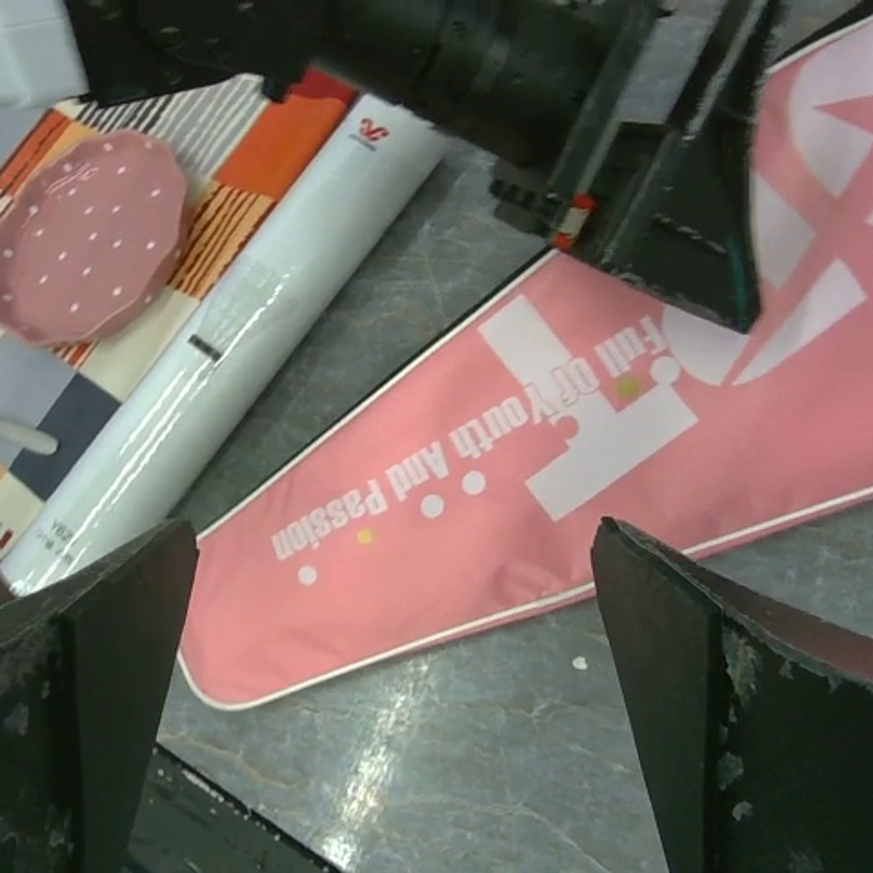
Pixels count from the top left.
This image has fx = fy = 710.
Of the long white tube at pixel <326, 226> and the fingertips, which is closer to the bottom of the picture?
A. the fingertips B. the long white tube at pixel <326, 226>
A
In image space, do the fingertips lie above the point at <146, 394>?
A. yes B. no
B
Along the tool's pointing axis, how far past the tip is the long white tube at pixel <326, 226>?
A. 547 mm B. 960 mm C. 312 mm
C
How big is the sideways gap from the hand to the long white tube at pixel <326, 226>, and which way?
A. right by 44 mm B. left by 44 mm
B
